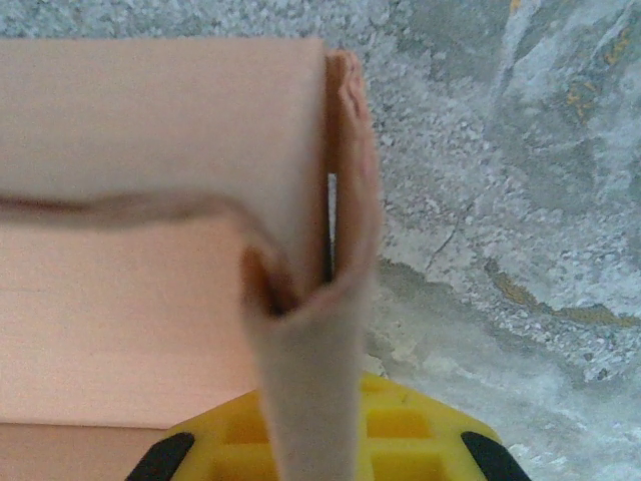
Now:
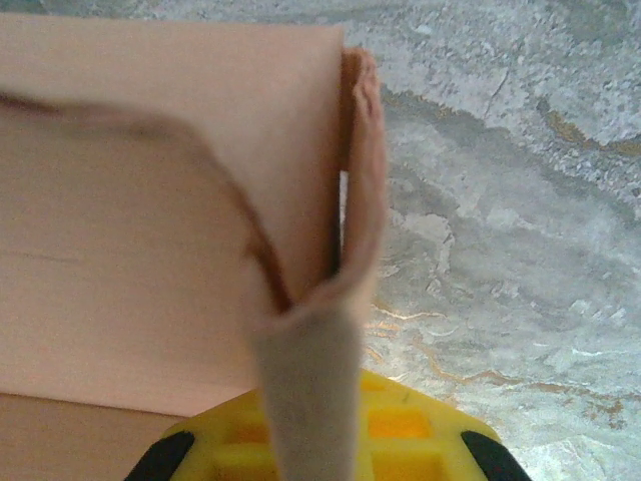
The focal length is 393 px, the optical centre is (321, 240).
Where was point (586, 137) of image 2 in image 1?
[537, 301]
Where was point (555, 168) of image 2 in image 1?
[500, 326]
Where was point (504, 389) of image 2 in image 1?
out of view
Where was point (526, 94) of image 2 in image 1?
[473, 254]
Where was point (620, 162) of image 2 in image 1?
[573, 328]
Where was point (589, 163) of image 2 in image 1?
[539, 325]
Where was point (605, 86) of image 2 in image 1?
[563, 254]
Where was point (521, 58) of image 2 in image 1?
[470, 218]
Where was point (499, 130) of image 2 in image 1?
[441, 285]
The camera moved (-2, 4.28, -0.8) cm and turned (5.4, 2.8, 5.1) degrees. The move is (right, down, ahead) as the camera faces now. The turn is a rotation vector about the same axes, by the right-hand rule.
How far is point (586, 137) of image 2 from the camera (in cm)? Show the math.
Same point in image 1: (537, 301)
Lens distortion: small
Corrected for the turn = (537, 301) rotated by (-5.4, -2.8, -5.1) degrees = (522, 319)
Parallax in y = 319 - 137 = 182 px
Pixels from centre = 319 - 240 = 79 px
Depth = (focal length * move down - pixels from centre * move ahead) / parallax = (393 * 4.28 - 79 * (-0.8)) / 182 = (1682.04 - (-63.2)) / 182 = 1745.24 / 182 = 9.6 cm
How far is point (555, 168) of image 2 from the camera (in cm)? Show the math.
Same point in image 1: (500, 326)
Lens distortion: small
Corrected for the turn = (500, 326) rotated by (-5.4, -2.8, -5.1) degrees = (490, 348)
Parallax in y = 348 - 168 = 180 px
Pixels from centre = 348 - 240 = 108 px
Depth = (focal length * move down - pixels from centre * move ahead) / parallax = (393 * 4.28 - 108 * (-0.8)) / 180 = (1682.04 - (-86.4)) / 180 = 1768.44 / 180 = 9.8 cm
